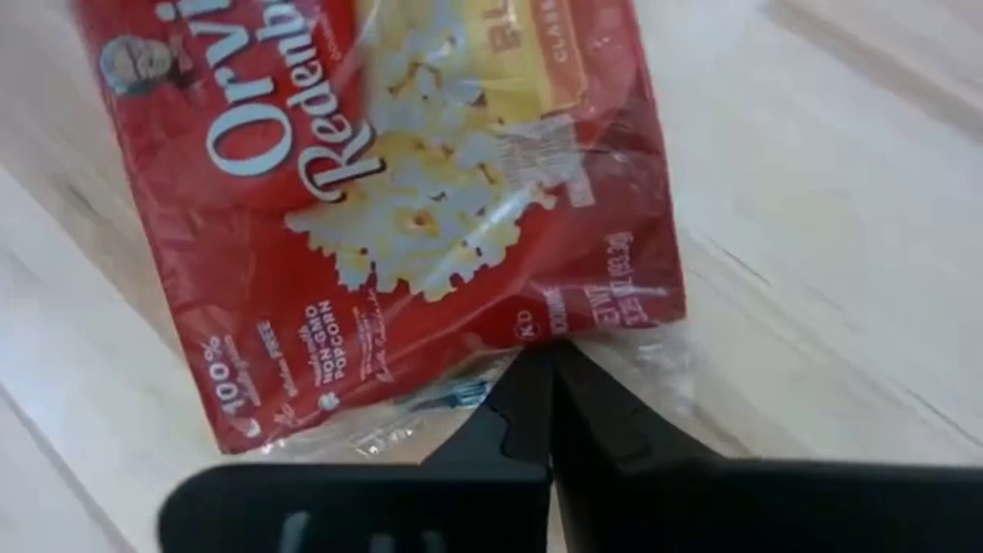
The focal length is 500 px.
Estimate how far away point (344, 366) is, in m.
0.10
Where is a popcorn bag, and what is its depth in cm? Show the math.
Pixel: (393, 154)
Edges: (145, 230), (648, 77)
Size in pixels = √((648 − 145)² + (230 − 77)²) = 526 px
Physical size ≈ 9.8 cm
Distance from the camera = focal length × physical size / size in pixels = 500 × 9.8 / 526 = 9.3 cm
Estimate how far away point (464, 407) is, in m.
0.11
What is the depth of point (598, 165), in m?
0.09
